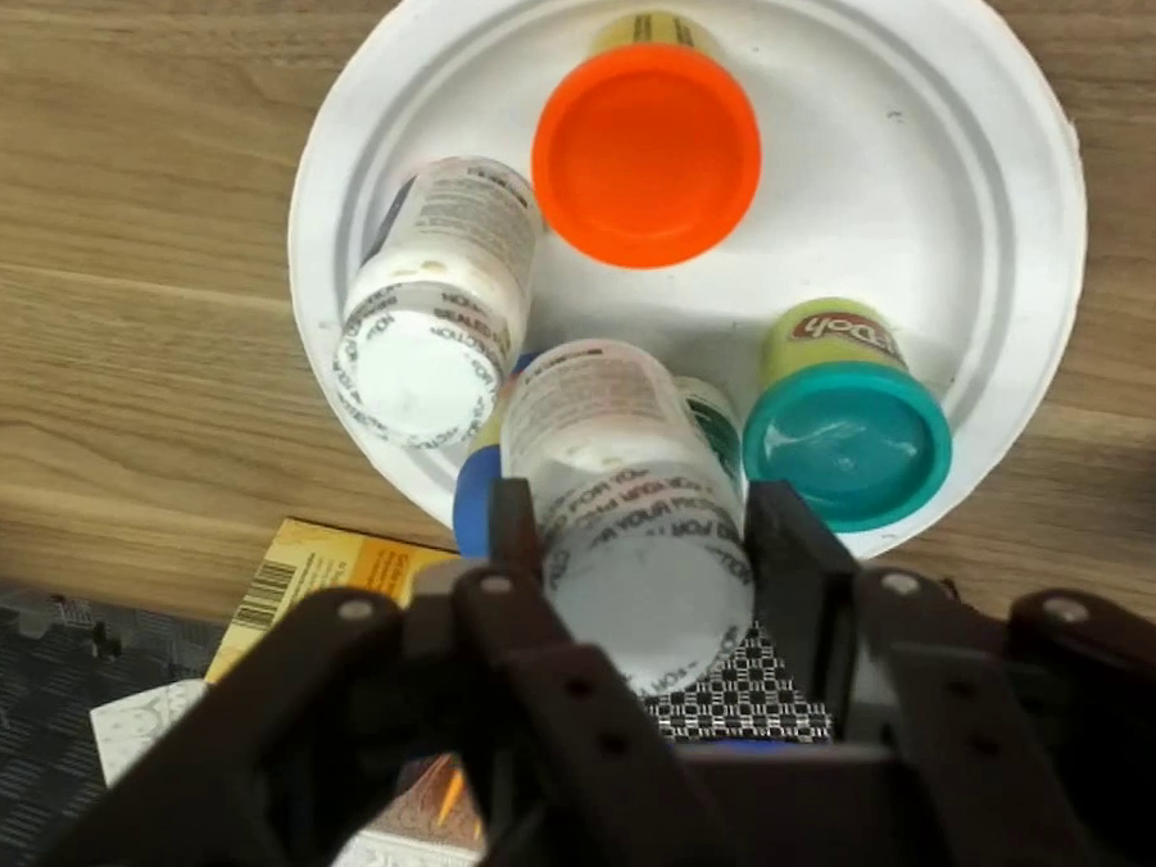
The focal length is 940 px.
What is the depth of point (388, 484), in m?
0.352
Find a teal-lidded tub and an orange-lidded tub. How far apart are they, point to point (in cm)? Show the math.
Teal-lidded tub: at (848, 443), depth ≈ 24.1 cm
Orange-lidded tub: at (647, 155), depth ≈ 21.0 cm
Gap across the image ≈ 8.7 cm
Depth gap = 24.1 − 21.0 = 3.1 cm
Distance = √(gap across the image² + depth gap²) = √(8.7² + 3.1²) = 9.2 cm
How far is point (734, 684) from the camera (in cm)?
31.1
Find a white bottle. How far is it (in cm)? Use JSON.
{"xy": [450, 278], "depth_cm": 21.8}
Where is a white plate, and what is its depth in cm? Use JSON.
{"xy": [911, 214], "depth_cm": 25.7}
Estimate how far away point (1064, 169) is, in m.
0.225
